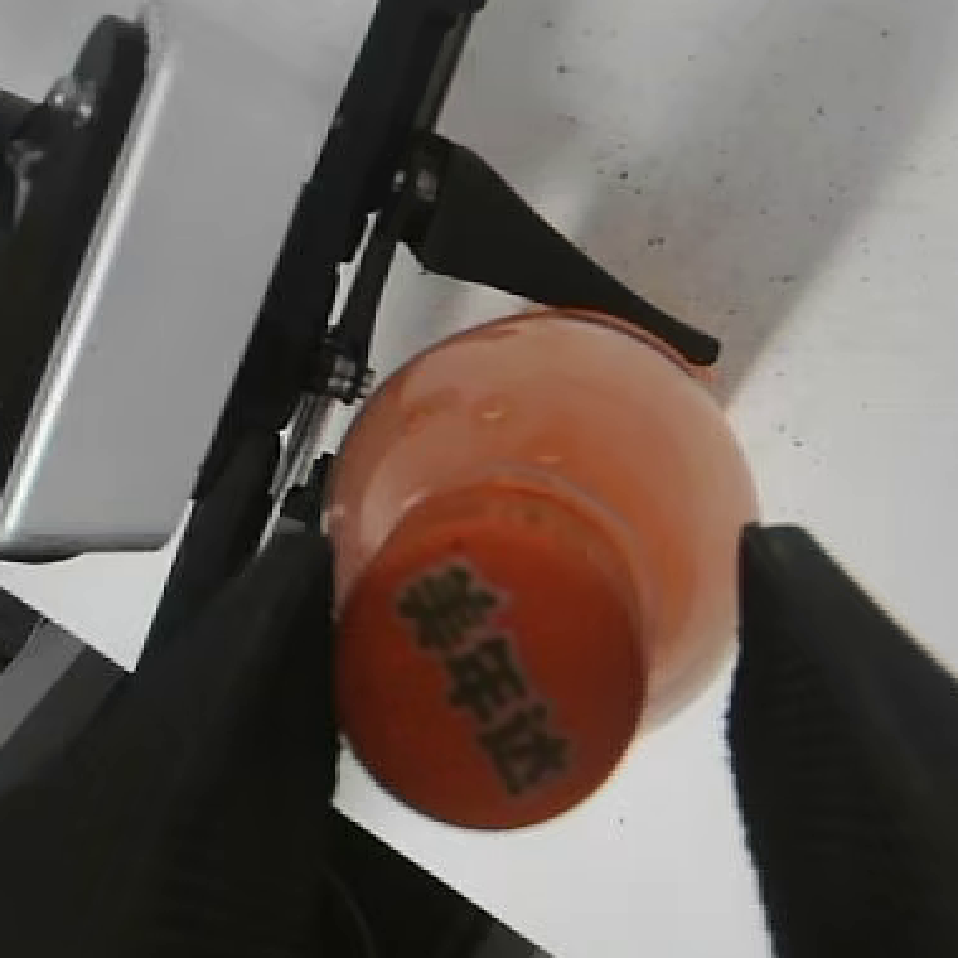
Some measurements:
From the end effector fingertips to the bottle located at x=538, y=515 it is 1.8 cm.
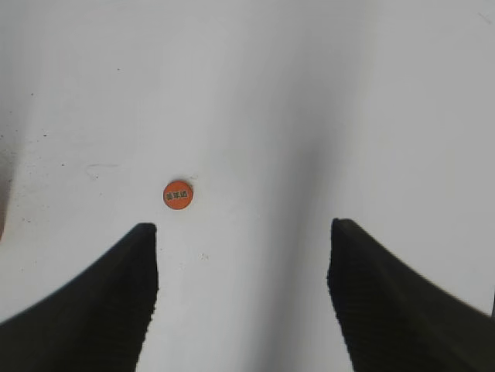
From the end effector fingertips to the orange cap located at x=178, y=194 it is 27.3 cm.
